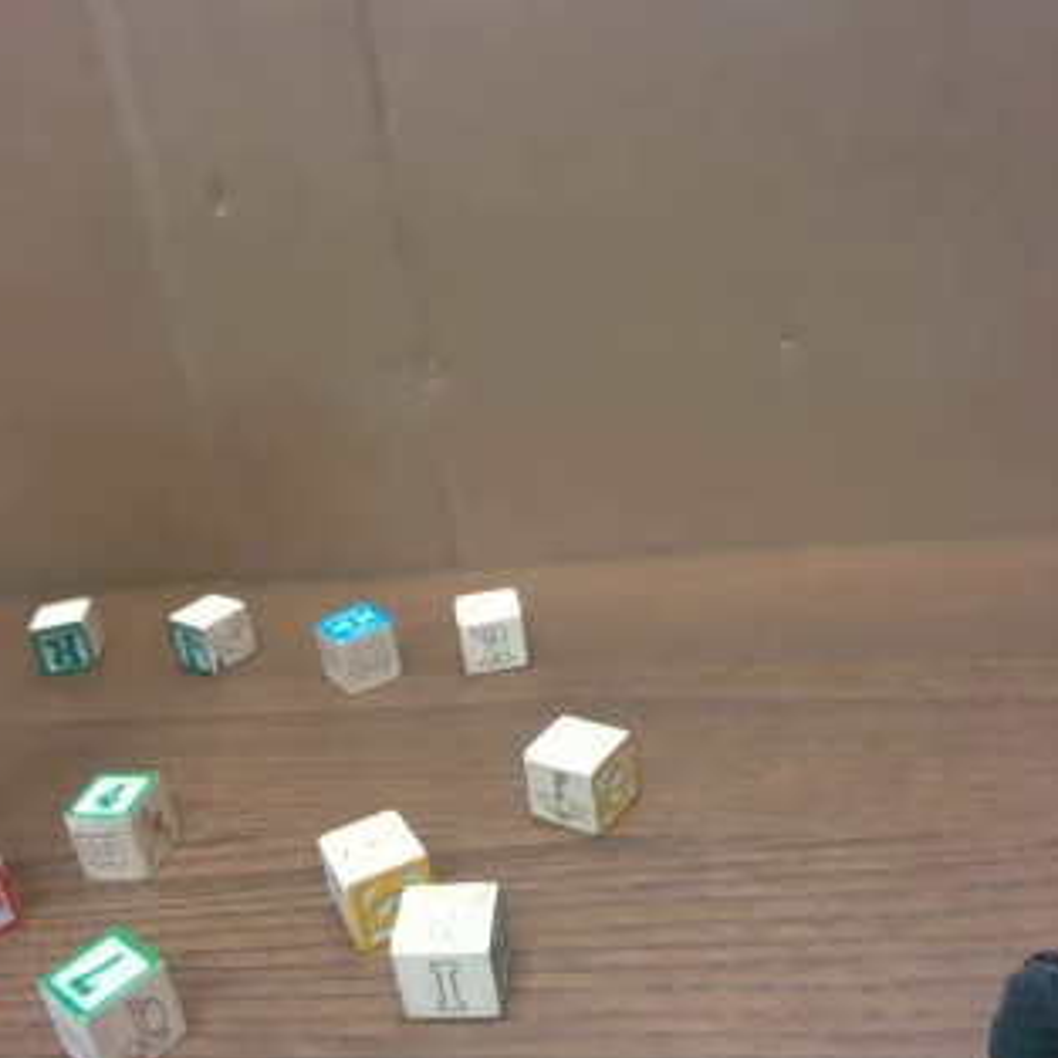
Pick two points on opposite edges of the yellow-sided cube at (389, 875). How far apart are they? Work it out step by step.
Real span ≈ 3.4 cm
Edges: (332, 897), (427, 861)
Span in the image = √((427 − 332)² + (897 − 861)²) = 102 px
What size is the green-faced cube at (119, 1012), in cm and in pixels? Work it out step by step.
Real span ≈ 4.1 cm
Edges: (73, 953), (154, 1057)
Span in the image = √((154 − 73)² + (1057 − 953)²) = 132 px
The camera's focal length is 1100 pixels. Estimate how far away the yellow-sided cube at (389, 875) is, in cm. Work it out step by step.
Depth = focal length × real span / span in the image = 1100 × 3.4 / 102 = 36.7 cm
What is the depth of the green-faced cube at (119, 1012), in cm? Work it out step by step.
Depth = focal length × real span / span in the image = 1100 × 4.1 / 132 = 34.2 cm
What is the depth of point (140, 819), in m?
0.42
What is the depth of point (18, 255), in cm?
63.8
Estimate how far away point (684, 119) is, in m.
0.53
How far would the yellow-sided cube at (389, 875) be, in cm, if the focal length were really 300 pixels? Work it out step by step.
Depth = focal length × real span / span in the image = 300 × 3.4 / 102 = 10.0 cm
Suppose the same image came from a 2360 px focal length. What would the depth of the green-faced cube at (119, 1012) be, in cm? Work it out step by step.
Depth = focal length × real span / span in the image = 2360 × 4.1 / 132 = 73.3 cm
